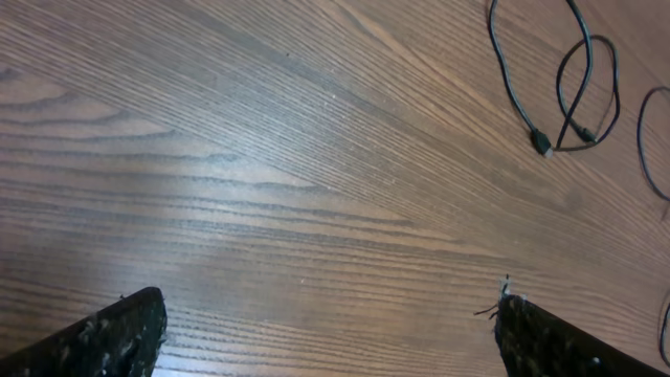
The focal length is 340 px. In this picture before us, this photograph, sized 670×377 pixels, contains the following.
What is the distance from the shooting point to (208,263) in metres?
0.257

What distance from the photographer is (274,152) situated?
27.8 centimetres

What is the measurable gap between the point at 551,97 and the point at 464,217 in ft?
0.695

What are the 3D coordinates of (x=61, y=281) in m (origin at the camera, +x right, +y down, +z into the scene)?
(-0.178, 0.060, 0.218)

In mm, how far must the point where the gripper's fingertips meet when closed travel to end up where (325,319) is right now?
221

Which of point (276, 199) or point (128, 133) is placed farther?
point (276, 199)

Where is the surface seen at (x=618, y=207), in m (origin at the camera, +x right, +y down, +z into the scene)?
(0.426, 0.028, 0.508)

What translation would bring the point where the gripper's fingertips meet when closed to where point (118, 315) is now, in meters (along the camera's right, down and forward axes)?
(-0.047, -0.006, -0.021)

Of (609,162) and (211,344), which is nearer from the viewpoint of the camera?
(211,344)

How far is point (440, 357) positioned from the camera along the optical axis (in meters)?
0.360

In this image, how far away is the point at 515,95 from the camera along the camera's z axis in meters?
0.402

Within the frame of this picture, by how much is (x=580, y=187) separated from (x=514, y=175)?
5.46 inches

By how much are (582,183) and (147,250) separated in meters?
0.530

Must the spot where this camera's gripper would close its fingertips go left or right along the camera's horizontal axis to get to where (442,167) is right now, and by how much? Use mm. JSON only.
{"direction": "right", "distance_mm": 112}

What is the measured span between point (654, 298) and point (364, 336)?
558 millimetres

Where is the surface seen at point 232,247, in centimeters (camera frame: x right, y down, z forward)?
(-8.0, 4.5, 26.5)

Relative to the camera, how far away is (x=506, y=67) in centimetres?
39.4

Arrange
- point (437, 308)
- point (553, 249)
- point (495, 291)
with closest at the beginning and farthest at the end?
point (437, 308)
point (495, 291)
point (553, 249)

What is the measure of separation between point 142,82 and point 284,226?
14.8 centimetres

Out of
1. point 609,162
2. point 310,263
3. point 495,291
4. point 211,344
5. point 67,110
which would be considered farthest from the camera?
point 609,162

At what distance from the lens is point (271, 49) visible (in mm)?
276

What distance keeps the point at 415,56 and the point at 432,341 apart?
0.294 meters

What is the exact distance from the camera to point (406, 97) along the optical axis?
335mm

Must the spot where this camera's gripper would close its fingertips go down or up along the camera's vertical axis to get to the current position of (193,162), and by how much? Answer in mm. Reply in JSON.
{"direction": "up", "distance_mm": 53}

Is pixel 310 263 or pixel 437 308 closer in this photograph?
pixel 310 263

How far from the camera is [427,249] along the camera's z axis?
34.9 cm

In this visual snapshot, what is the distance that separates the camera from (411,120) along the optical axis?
338mm
